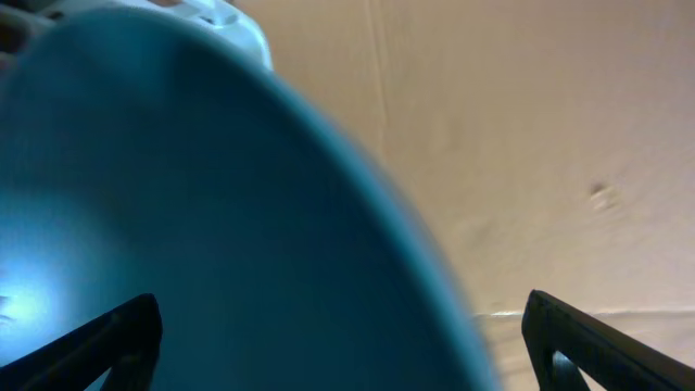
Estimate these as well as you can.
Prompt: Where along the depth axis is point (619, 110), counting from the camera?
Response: 0.298 m

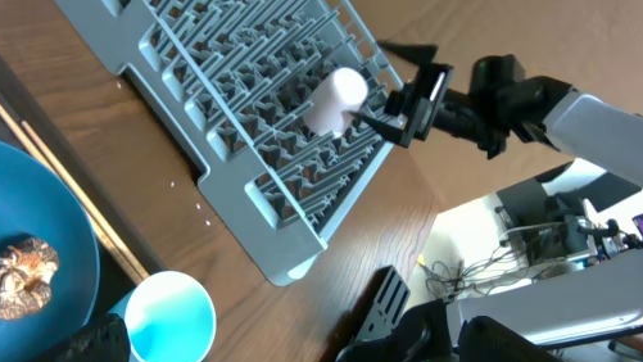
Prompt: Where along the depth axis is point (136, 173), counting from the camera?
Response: 0.437 m

